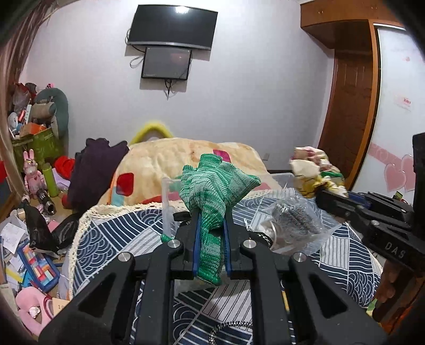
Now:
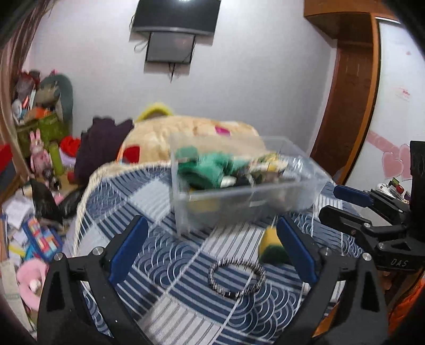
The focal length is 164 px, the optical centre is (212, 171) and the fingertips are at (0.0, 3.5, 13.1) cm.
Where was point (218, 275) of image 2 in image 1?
[219, 335]
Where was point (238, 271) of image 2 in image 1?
[240, 331]
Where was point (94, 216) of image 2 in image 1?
[86, 268]
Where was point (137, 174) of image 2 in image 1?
[129, 218]
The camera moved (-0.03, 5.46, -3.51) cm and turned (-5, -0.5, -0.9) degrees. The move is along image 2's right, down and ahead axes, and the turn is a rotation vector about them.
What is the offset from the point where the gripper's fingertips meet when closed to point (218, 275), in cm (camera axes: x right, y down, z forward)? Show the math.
Match in image 1: (219, 335)
Lens distortion: too large to triangulate
Depth ≈ 16.4 cm
Right of the camera ≈ 0.6 cm
Down from the camera ≈ 12.1 cm
Offset = (right, down, depth) - fingertips = (0.6, 12.1, 16.4) - (0.0, 3.5, 13.1) = (0.6, 8.6, 3.3) cm
Between the fingers? no
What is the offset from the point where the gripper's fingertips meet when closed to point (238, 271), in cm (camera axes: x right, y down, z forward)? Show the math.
Match in image 1: (240, 331)
Lens distortion: too large to triangulate
Depth ≈ 16.9 cm
Right of the camera ≈ 3.2 cm
Down from the camera ≈ 12.1 cm
Offset = (right, down, depth) - fingertips = (3.2, 12.1, 16.9) - (0.0, 3.5, 13.1) = (3.2, 8.6, 3.8) cm
Between the fingers? no
